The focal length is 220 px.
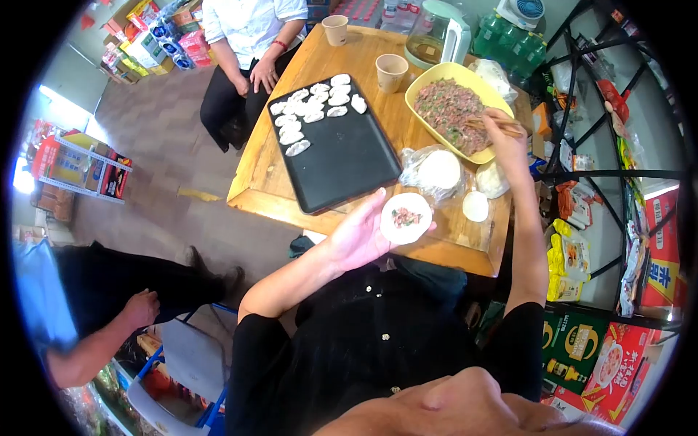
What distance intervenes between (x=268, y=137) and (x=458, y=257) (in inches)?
20.44

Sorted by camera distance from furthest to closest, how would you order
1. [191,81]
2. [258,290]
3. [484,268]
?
[191,81]
[484,268]
[258,290]

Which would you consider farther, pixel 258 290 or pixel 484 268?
pixel 484 268

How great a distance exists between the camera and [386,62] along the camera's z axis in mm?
457

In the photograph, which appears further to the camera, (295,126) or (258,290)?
(295,126)

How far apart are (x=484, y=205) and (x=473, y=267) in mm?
146

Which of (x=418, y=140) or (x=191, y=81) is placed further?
(x=191, y=81)

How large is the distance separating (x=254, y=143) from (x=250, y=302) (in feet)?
1.19

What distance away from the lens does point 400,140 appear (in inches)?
18.78

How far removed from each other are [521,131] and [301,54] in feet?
2.00

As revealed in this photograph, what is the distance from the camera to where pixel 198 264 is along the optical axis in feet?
3.46

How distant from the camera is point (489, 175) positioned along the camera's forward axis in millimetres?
421

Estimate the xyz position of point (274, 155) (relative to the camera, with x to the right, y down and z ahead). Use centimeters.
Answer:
(-18.4, -15.4, 47.7)

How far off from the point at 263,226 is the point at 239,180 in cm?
68.7

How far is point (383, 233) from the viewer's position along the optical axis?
12.59 inches

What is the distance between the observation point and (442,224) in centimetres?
45.6

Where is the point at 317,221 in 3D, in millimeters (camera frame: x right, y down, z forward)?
(-75, -3, 458)

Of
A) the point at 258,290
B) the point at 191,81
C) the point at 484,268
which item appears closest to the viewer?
the point at 258,290

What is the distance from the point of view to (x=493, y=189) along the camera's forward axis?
429 millimetres

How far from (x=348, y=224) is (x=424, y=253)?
0.23 meters

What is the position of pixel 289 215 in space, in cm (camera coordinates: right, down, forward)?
(-13.5, -1.4, 45.9)

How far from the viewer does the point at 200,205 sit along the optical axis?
1139mm

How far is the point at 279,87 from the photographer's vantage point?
19.78 inches
